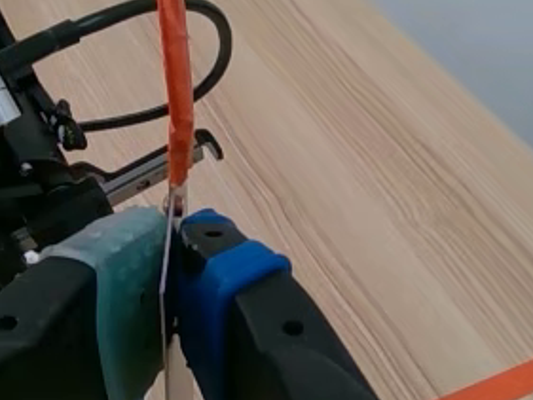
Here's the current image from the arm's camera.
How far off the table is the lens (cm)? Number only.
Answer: 40.4
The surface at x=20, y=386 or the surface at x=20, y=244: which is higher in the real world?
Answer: surface at x=20, y=386
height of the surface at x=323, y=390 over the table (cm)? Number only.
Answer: 33.6
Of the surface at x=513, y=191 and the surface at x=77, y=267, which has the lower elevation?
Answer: surface at x=513, y=191
